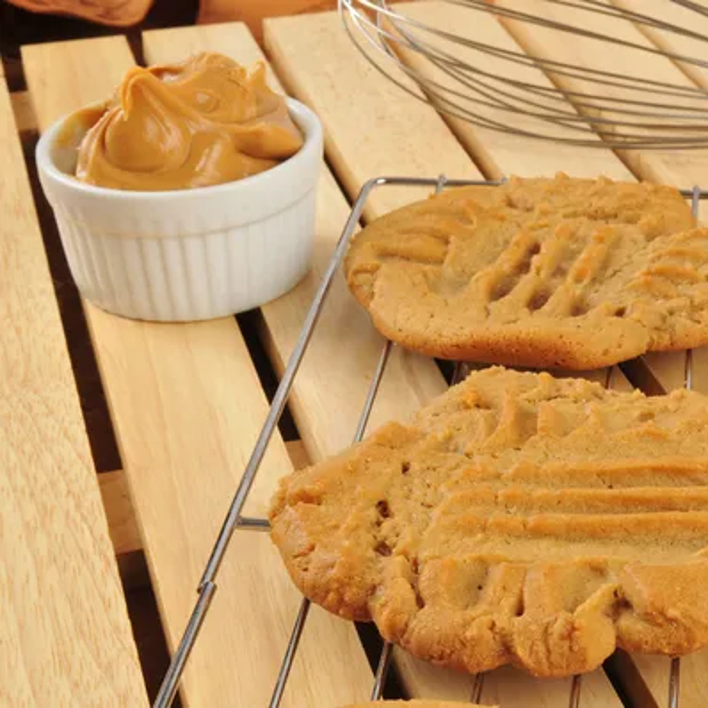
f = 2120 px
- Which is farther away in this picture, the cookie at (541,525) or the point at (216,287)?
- the point at (216,287)
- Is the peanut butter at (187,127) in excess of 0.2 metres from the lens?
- yep
